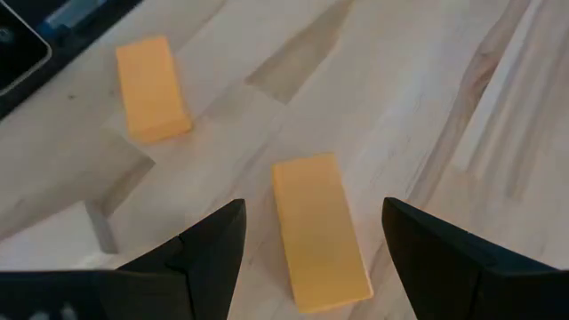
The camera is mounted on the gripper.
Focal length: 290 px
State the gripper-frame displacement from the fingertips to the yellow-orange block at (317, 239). 0.0 cm to the right, 1.2 cm down, 0.1 cm back
